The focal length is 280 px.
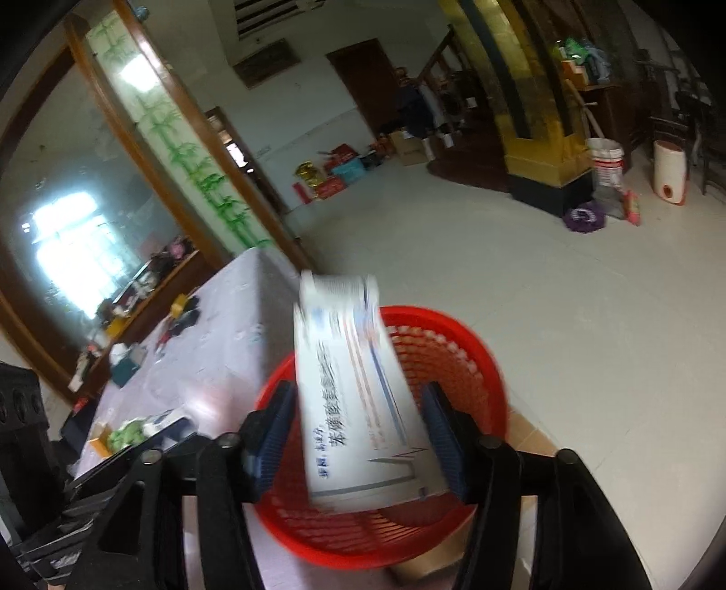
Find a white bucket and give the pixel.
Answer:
[606, 168]

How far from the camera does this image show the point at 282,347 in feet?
1.358

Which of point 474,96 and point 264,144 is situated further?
point 264,144

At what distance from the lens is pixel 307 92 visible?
3.244 meters

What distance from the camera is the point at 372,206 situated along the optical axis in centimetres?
272.3

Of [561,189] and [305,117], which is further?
[305,117]

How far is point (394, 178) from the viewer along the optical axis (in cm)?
304.0

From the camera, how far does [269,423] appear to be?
0.300ft

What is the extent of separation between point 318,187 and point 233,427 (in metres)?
4.045

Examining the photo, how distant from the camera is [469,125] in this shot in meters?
2.235

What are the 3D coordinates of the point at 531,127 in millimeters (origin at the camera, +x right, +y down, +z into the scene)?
(983, -1051, 1080)

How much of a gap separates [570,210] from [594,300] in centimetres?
71.6

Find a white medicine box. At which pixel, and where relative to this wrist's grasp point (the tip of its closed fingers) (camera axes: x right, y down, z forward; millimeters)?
[359, 400], offset (0, 1, -13)

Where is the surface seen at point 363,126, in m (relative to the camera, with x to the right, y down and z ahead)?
(0.098, -3.021, 3.779)

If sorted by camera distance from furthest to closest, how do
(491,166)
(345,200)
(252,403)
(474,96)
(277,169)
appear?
(277,169) > (345,200) > (474,96) > (491,166) > (252,403)

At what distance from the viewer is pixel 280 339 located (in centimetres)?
42.9

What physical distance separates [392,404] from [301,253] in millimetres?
1143

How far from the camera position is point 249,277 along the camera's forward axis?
0.603 meters

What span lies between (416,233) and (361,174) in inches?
94.56
